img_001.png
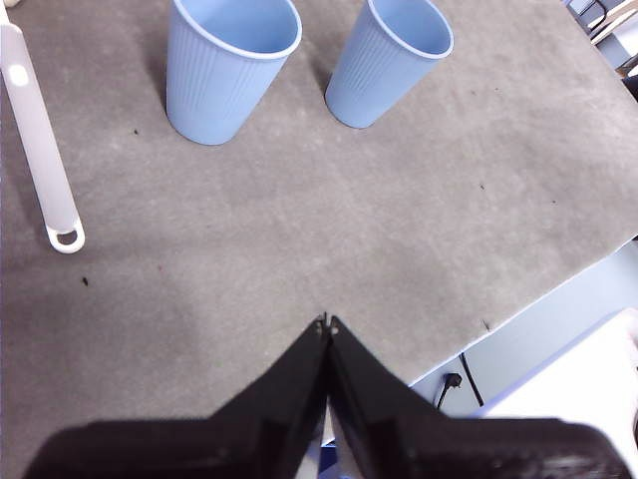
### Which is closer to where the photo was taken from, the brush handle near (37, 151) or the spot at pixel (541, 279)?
the brush handle near (37, 151)

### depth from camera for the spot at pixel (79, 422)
around 24.2 centimetres

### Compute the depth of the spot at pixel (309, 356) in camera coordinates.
around 10.4 centimetres

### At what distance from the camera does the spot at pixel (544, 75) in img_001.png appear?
around 68.2 centimetres

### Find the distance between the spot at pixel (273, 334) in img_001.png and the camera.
around 31.2 centimetres

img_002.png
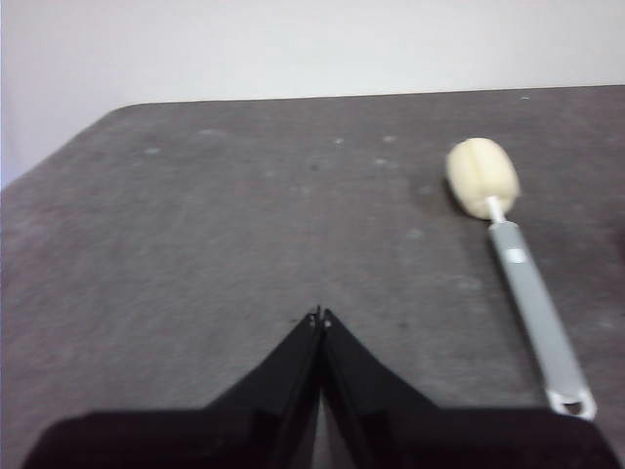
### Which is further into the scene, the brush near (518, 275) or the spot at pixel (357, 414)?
the brush near (518, 275)

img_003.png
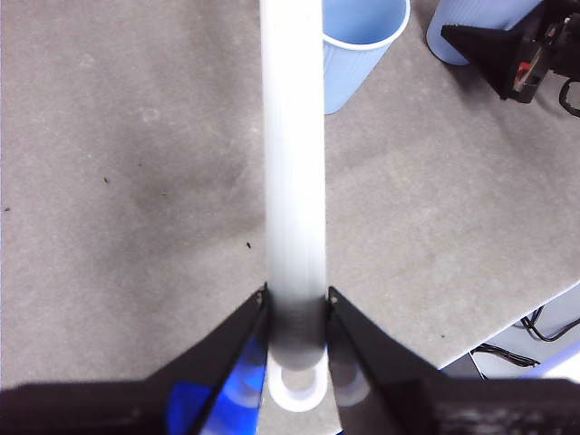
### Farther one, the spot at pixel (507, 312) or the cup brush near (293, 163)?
the spot at pixel (507, 312)

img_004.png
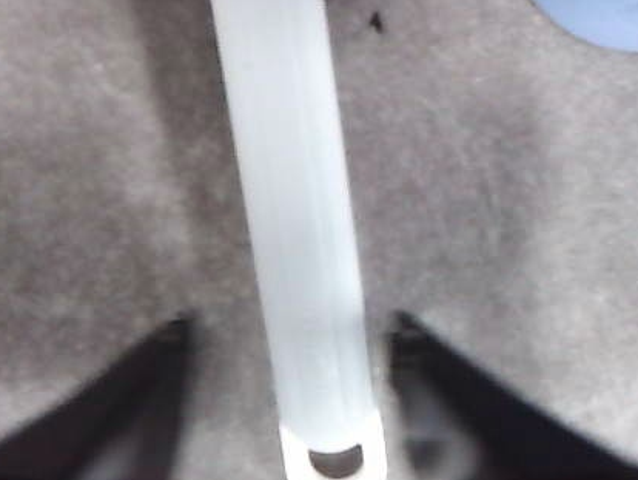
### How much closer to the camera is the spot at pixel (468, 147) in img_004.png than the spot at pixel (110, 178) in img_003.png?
18.7 centimetres

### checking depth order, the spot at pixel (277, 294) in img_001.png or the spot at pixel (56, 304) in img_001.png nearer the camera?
the spot at pixel (56, 304) in img_001.png

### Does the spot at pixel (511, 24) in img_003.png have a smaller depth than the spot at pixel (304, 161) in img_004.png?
no

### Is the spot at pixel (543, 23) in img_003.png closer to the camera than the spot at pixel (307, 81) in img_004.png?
no

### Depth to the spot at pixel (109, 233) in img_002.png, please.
around 40.7 centimetres

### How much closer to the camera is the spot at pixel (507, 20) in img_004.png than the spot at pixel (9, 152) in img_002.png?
65.0 centimetres

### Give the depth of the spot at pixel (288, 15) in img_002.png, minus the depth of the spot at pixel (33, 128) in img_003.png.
33.2 centimetres

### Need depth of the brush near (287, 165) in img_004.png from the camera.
around 11.7 centimetres

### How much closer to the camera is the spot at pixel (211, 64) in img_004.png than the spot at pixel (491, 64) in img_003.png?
22.5 centimetres

